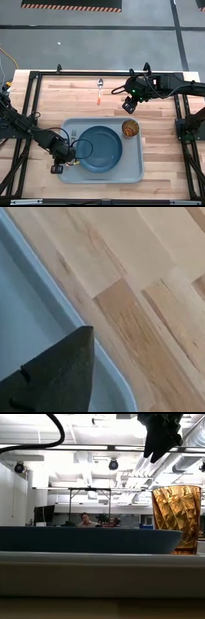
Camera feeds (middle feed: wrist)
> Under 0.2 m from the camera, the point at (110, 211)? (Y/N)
N
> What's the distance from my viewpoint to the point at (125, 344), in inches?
approx. 13.3 in
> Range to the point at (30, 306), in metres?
approx. 0.346 m
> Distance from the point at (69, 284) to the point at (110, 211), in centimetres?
approx. 8.7 cm
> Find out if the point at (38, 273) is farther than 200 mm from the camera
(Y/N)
Y
